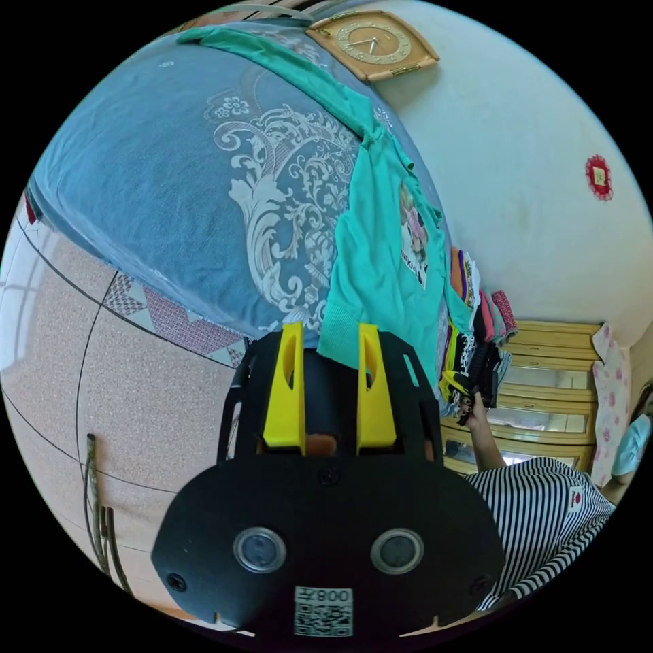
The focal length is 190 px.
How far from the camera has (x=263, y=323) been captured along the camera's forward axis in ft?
0.722

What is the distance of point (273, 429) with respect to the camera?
0.065 metres

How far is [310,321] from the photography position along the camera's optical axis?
0.804 feet

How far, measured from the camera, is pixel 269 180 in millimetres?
176

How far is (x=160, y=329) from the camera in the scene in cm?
53.0

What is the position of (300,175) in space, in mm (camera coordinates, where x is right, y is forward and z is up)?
(-40, 205, 213)

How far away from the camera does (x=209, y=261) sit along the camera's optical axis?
0.154 metres

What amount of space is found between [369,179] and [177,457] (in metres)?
1.144

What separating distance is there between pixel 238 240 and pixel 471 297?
3.572 feet

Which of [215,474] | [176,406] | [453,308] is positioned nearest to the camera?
[215,474]

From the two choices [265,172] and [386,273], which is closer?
[265,172]

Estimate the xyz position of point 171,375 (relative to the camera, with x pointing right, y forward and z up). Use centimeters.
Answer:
(-59.7, 56.7, -16.1)

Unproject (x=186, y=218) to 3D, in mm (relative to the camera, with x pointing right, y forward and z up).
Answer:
(-128, 124, 103)

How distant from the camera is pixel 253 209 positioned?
169mm

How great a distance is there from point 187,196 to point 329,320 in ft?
0.713

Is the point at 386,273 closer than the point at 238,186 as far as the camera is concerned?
No

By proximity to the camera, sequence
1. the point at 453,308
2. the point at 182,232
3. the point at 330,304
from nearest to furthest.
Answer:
the point at 182,232 → the point at 330,304 → the point at 453,308

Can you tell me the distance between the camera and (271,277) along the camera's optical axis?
0.653 feet

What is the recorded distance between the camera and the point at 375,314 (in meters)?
0.327

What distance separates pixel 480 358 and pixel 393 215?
124.9 cm

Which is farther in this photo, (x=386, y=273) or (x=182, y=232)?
(x=386, y=273)

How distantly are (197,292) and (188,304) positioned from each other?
0.097 feet

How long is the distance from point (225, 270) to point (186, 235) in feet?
0.170
